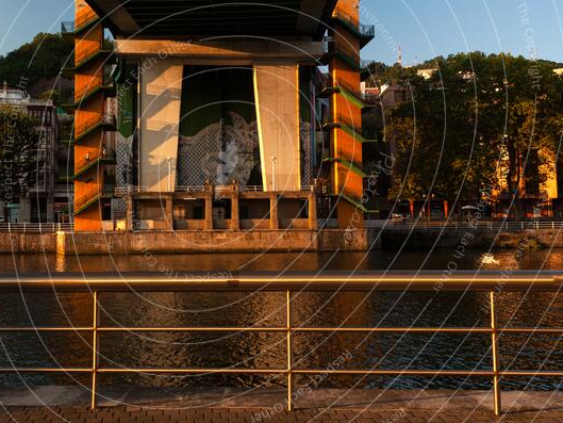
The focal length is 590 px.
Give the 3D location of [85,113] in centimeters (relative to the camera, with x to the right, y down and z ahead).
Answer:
(-1767, -884, 5201)

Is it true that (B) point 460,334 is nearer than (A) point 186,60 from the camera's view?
Yes

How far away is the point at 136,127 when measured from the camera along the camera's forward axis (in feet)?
181

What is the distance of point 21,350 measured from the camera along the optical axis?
14.0m

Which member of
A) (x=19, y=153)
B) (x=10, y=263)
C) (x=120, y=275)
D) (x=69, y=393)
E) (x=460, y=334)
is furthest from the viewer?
(x=19, y=153)

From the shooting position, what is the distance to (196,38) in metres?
52.3

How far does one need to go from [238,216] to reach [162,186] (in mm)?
8129

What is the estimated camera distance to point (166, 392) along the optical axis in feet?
19.0

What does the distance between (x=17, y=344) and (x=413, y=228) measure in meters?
42.1

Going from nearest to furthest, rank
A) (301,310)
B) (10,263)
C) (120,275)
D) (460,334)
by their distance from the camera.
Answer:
(120,275) < (460,334) < (301,310) < (10,263)

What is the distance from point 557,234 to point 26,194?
171 feet

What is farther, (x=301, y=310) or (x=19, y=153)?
(x=19, y=153)

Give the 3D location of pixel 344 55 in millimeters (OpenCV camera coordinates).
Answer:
(5580, -13962, 53731)

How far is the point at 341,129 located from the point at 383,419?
5042 cm

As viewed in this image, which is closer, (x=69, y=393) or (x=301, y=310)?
(x=69, y=393)

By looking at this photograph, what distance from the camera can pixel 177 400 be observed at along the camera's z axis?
5.54 metres

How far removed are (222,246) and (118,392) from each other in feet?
144

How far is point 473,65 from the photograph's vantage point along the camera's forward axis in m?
60.7

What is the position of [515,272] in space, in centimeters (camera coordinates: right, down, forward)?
(173, 45, 461)

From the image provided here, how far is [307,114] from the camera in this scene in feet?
203

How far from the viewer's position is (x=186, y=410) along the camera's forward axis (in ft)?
17.3

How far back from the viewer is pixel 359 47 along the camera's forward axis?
182 ft

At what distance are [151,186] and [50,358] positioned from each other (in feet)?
137
